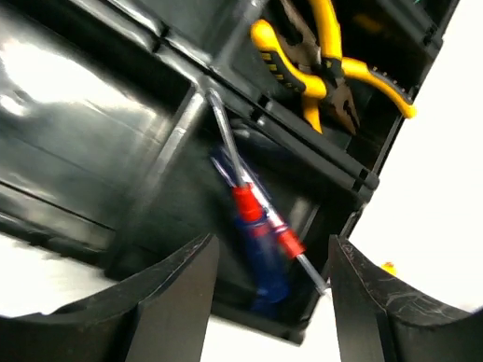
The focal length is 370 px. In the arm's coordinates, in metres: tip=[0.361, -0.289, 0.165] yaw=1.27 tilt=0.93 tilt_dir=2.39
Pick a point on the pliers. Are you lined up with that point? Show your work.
Pliers: pixel (315, 89)
Going straight down, the gripper lands at: (182, 211)
Error right in the image ≈ 0.076 m
Error up in the image ≈ 0.085 m
Image right, in the arm's axes = (cos(yaw), sin(yaw)) = (cos(1.27), sin(1.27)) = (0.296, 0.955)
Image up, in the arm's axes = (-sin(yaw), cos(yaw)) = (-0.955, 0.296)
Move = error right · image right + error up · image up = 0.076 · (0.296, 0.955) + 0.085 · (-0.955, 0.296) = (-0.059, 0.098) m
Target = tip + move = (0.361, -0.289) + (-0.059, 0.098) = (0.302, -0.191) m
Distance to move = √((-0.059)² + 0.098²) = 0.114 m
Lined up (within 0.02 m)? 0.114 ≥ 0.02, so no
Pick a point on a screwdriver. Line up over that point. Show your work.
Screwdriver: pixel (264, 255)
Going straight down, the gripper lands at: (182, 211)
Error right in the image ≈ 0.051 m
Error up in the image ≈ -0.031 m
Image right, in the arm's axes = (cos(yaw), sin(yaw)) = (cos(1.27), sin(1.27)) = (0.296, 0.955)
Image up, in the arm's axes = (-sin(yaw), cos(yaw)) = (-0.955, 0.296)
Move = error right · image right + error up · image up = 0.051 · (0.296, 0.955) + (-0.031) · (-0.955, 0.296) = (0.045, 0.040) m
Target = tip + move = (0.361, -0.289) + (0.045, 0.040) = (0.406, -0.249) m
Distance to move = √(0.045² + 0.040²) = 0.060 m
Lined up before the move (within 0.02 m)? 0.060 ≥ 0.02, so no
